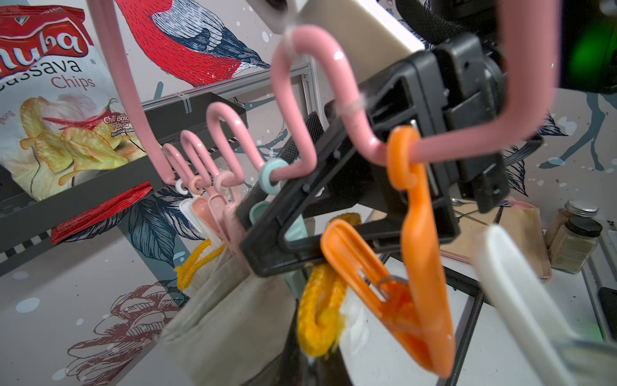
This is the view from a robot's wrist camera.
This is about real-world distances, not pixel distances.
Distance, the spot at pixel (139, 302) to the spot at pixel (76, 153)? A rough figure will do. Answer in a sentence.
The estimated distance from the spot at pixel (76, 153) to the spot at pixel (139, 302) is 37 cm.

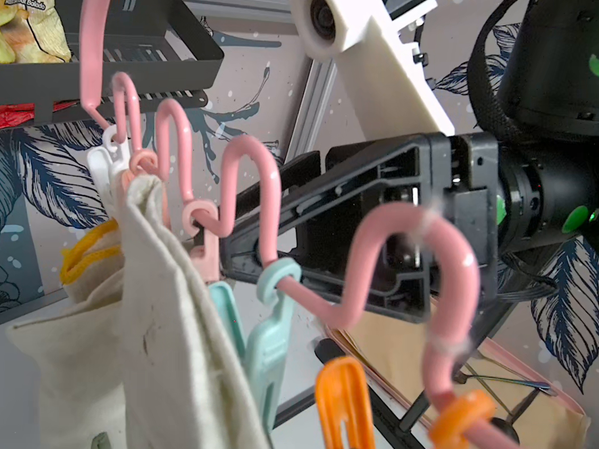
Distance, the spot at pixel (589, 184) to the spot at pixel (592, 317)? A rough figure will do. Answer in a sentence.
The estimated distance from the spot at pixel (592, 317) to the spot at pixel (589, 184) is 59 cm.

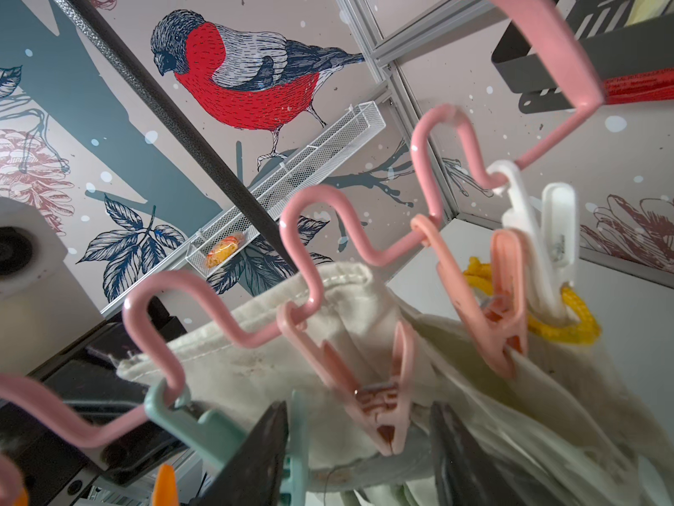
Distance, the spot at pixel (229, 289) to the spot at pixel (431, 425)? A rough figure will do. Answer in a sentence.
The estimated distance from the spot at pixel (431, 425) to the spot at pixel (229, 289) is 66 cm.

